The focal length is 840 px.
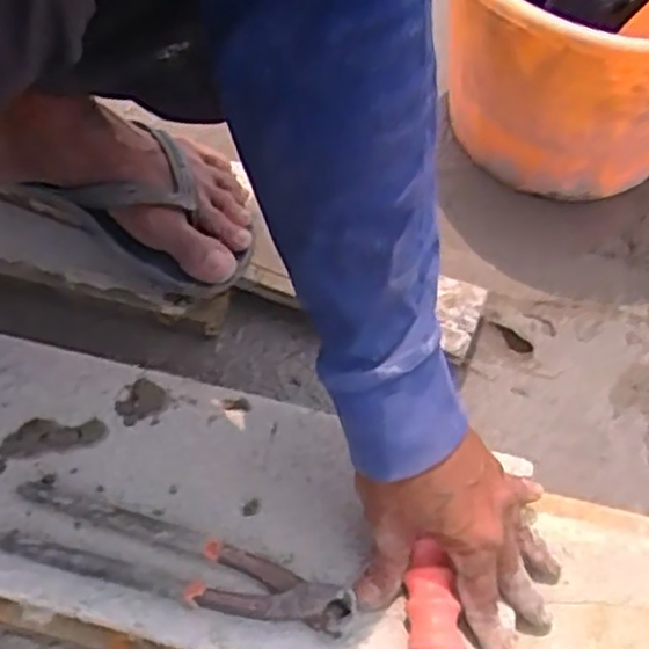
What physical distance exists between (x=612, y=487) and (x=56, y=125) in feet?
1.589

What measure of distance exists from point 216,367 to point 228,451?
96 millimetres

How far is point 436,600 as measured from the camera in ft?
1.619

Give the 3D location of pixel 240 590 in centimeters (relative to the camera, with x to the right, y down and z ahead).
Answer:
(-5.1, 16.1, 51.2)

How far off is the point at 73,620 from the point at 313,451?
0.592ft

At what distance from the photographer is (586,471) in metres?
0.616

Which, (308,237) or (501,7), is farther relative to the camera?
(501,7)

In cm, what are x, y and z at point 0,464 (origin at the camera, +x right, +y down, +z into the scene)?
(-21.2, 9.1, 54.6)

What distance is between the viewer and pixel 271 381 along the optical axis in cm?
63.3

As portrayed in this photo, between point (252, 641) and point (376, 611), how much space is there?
0.076 metres

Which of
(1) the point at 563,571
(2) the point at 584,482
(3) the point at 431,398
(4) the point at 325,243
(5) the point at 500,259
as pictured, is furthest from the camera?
(5) the point at 500,259

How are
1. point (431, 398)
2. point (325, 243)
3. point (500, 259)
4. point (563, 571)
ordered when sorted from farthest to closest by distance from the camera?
point (500, 259) → point (563, 571) → point (431, 398) → point (325, 243)

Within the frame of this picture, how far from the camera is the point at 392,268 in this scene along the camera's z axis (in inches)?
16.01

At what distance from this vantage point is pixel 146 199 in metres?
0.605

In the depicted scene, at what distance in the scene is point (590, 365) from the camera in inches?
25.35

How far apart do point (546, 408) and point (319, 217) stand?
29.7 centimetres

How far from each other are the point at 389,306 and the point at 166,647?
25.8 cm

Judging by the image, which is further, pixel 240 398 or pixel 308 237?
pixel 240 398

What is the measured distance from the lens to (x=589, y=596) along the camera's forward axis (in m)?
0.547

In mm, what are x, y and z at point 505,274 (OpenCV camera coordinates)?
(152, -43, 710)

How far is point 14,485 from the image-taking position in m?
0.542

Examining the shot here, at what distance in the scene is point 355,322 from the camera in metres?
0.418

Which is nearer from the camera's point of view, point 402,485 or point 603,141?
point 402,485
